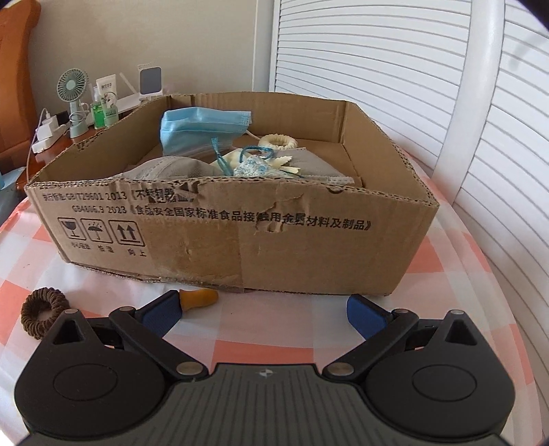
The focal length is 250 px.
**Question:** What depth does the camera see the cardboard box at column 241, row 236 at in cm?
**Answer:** 12.5

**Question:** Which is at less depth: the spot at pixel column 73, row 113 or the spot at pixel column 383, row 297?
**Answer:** spot at pixel column 383, row 297

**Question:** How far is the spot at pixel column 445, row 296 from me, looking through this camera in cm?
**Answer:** 15.4

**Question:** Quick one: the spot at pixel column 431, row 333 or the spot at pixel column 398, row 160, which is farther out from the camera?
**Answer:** spot at pixel column 398, row 160

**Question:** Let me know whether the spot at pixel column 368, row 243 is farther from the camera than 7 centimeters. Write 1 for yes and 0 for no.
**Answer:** 1

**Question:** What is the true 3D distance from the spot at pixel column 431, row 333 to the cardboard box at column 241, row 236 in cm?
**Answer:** 9.6

